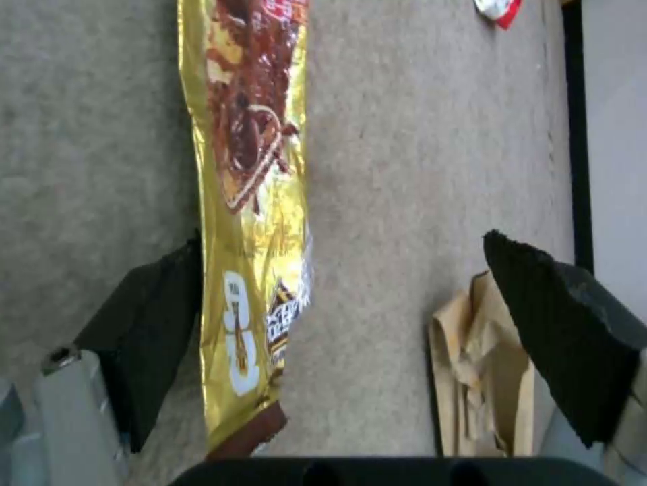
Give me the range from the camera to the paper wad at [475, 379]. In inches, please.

10.0 in

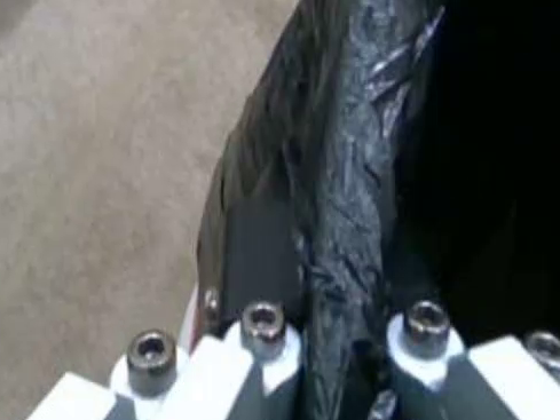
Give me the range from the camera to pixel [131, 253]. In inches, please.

19.3 in

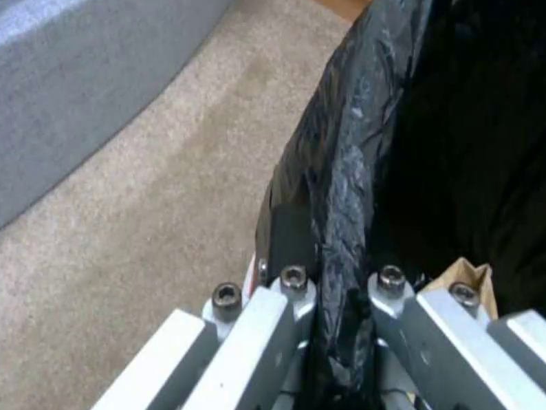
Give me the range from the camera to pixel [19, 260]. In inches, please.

16.8 in

